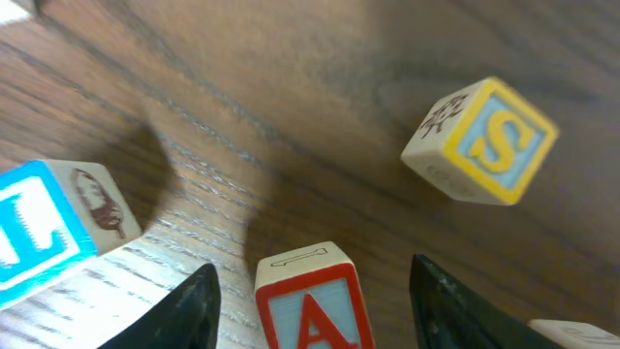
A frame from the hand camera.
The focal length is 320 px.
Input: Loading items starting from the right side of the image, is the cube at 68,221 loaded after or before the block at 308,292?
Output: after
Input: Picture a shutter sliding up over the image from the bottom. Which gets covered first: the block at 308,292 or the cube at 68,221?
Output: the block
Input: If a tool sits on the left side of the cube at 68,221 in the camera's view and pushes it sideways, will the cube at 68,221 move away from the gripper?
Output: no
